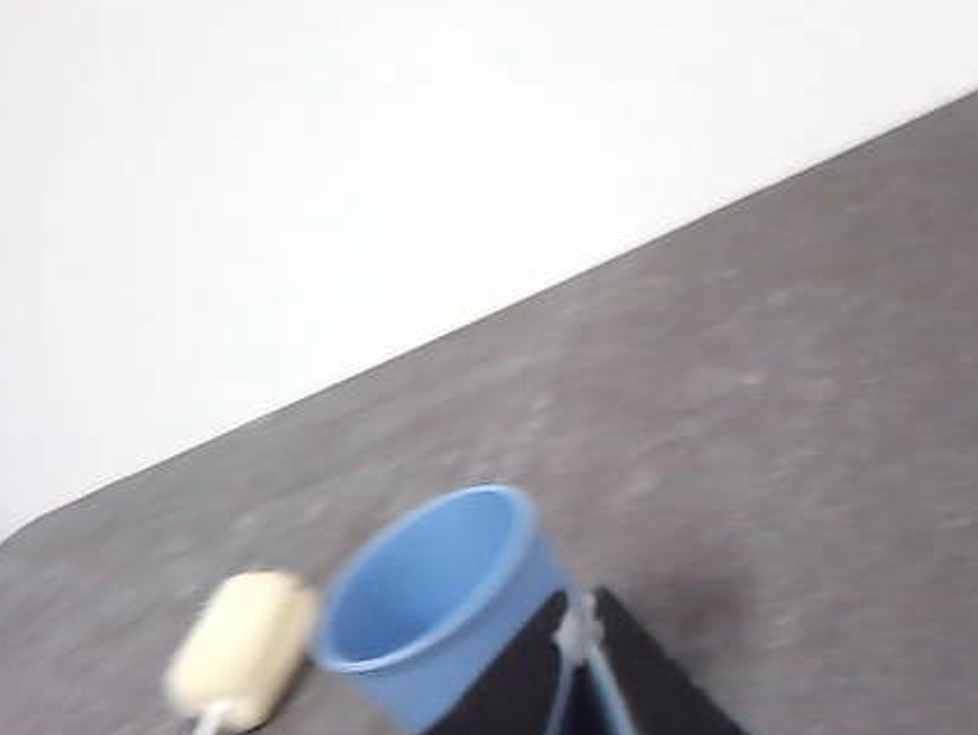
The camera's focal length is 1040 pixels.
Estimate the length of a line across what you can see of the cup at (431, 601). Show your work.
True size ≈ 7.9 cm
Edge pixels: (355, 683), (528, 499)
Size in the image = √((528 - 355)² + (683 - 499)²) = 253 px
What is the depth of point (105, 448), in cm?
100.1
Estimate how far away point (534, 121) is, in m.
0.760
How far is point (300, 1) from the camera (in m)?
0.737
